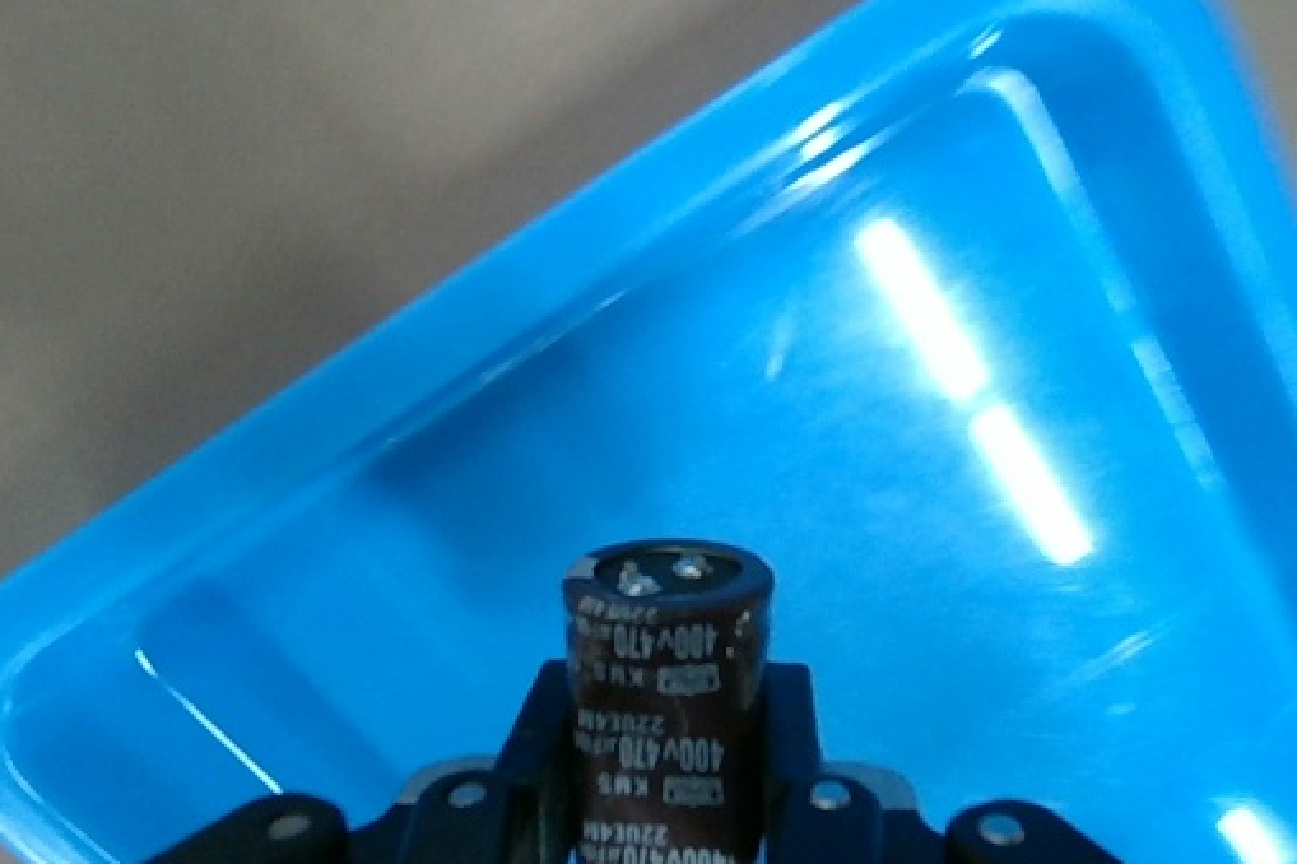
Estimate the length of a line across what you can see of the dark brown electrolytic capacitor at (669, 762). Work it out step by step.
True span ≈ 2.4 cm
Edges: (579, 762), (763, 762)
Span in pixels = 763 − 579 = 184 px
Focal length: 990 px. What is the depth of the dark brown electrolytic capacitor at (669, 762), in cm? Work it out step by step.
Depth = focal length × true span / span in pixels = 990 × 2.4 / 184 = 12.9 cm
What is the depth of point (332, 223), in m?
0.181
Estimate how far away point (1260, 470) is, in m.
0.203
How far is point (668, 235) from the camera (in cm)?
15.6
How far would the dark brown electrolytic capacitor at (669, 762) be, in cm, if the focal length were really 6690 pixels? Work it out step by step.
Depth = focal length × true span / span in pixels = 6690 × 2.4 / 184 = 87.3 cm
